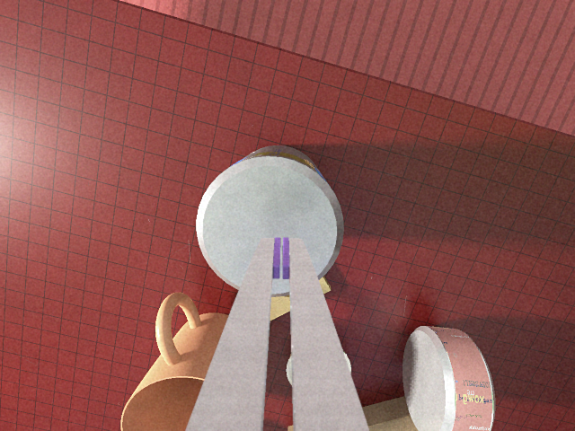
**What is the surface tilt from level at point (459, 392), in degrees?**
34

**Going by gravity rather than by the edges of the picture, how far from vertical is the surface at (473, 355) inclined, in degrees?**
22

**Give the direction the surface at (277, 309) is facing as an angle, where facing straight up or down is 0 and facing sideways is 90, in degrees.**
0

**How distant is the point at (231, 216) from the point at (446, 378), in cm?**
19

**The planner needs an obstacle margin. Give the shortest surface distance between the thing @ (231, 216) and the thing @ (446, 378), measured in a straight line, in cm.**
13

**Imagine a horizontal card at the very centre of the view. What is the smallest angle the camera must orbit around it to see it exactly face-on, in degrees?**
15

